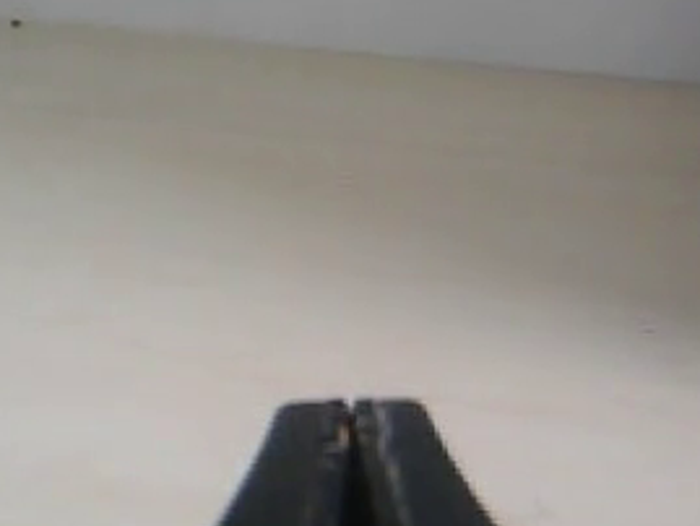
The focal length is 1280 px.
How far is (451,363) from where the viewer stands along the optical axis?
18.60 inches

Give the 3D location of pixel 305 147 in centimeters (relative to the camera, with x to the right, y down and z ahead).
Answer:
(-2.1, -5.5, 60.8)

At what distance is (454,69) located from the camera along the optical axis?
692 millimetres

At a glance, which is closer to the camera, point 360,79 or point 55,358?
point 55,358

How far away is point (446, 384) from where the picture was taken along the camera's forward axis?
18.20 inches

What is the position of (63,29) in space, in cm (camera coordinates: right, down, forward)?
(-16.0, -13.0, 70.6)

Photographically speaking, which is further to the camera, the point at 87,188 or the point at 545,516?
the point at 87,188

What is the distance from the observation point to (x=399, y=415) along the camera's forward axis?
114mm

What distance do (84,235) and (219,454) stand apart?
0.477 ft

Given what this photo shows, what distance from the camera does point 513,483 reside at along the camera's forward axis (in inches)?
16.62

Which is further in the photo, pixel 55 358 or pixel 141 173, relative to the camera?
pixel 141 173

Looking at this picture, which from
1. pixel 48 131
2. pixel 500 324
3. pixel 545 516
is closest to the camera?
pixel 545 516

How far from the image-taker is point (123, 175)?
57.4cm

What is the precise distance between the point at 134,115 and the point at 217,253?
131 mm

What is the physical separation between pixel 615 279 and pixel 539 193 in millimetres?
71

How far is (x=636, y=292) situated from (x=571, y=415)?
86mm

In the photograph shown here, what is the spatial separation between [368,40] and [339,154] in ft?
0.391

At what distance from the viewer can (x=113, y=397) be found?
0.446 meters

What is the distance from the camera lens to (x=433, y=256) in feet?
1.751

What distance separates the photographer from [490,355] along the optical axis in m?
0.478

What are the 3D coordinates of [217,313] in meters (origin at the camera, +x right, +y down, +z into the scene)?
(-0.051, 0.019, 0.490)

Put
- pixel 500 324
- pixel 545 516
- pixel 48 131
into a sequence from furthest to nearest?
pixel 48 131 > pixel 500 324 > pixel 545 516

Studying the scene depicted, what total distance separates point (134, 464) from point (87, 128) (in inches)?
9.35
